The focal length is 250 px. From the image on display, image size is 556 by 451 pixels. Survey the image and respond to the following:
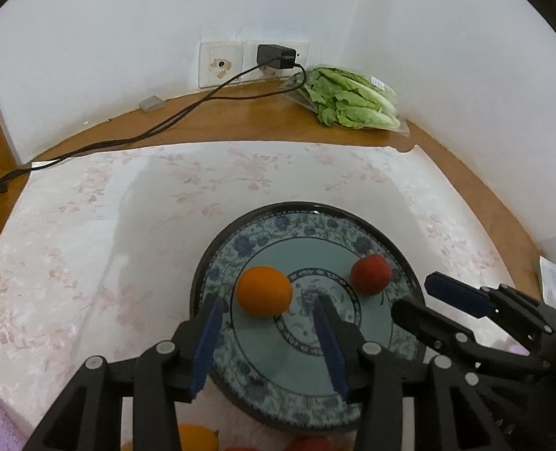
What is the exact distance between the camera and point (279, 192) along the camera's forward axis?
238mm

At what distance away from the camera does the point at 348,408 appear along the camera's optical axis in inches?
4.67

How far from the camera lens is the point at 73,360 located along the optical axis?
104 mm

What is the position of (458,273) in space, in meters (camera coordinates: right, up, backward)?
(0.206, -0.051, -0.223)

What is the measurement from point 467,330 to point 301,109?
0.398 metres

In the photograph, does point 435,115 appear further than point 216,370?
Yes

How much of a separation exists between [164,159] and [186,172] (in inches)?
1.49

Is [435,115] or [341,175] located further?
[435,115]

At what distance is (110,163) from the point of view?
230 mm

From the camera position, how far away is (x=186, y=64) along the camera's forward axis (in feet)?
1.073

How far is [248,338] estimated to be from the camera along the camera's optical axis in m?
0.143

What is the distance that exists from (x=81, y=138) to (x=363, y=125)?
445 millimetres

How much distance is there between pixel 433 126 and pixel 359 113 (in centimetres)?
26.7

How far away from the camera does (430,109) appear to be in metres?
0.462

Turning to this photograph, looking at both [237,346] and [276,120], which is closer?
[237,346]

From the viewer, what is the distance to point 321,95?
372 millimetres

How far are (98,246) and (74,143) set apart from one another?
0.214 m

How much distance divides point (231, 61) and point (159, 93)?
0.143m

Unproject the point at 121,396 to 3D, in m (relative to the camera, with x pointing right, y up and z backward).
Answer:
(-0.054, -0.059, -0.058)

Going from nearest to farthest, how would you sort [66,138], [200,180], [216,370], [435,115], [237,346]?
[216,370] → [237,346] → [200,180] → [66,138] → [435,115]

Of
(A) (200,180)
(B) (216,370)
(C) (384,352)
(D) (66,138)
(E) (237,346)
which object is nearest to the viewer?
(C) (384,352)

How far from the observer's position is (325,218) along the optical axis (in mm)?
211

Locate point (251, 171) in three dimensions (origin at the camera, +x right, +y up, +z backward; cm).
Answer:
(-2.8, 5.6, -25.3)
